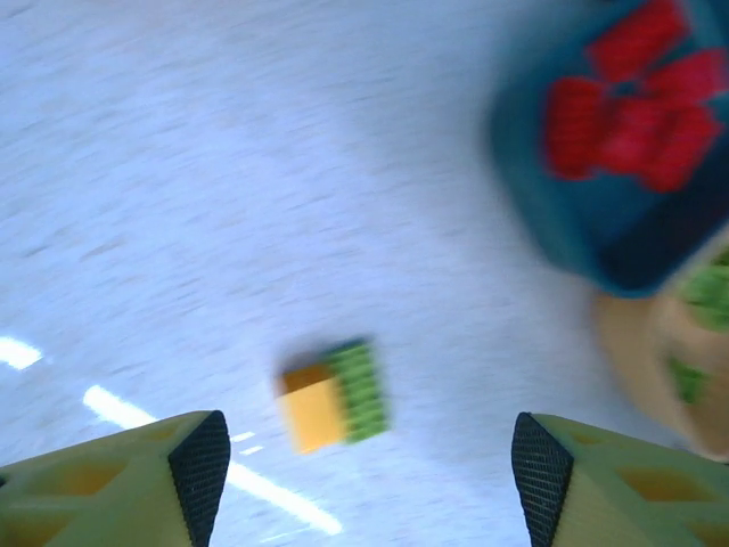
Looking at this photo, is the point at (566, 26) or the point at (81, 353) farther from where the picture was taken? the point at (566, 26)
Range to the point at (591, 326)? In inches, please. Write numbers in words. fourteen inches
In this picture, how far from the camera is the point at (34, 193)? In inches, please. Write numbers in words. nine inches
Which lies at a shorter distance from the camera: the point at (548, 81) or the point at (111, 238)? the point at (111, 238)
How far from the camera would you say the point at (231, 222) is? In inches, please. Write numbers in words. ten inches
